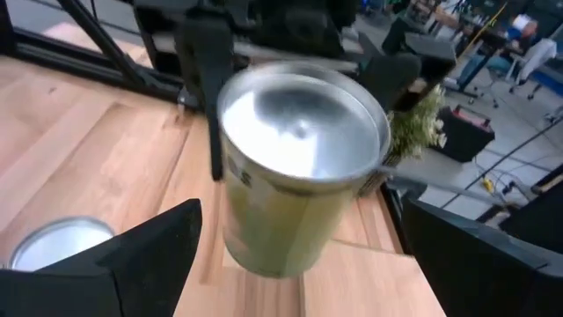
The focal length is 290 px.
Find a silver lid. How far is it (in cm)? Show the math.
Position in the image: (303, 119)
Endpoints: (219, 100), (388, 142)
Span in the image = √((388 − 219)² + (142 − 100)²) = 174 px
Real span ≈ 7.0 cm
Depth = focal length × real span ÷ span in the image = 290 × 7.0 ÷ 174 = 11.7 cm
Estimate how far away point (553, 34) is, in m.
3.884
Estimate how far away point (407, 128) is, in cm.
43.0
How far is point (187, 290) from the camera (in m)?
0.319
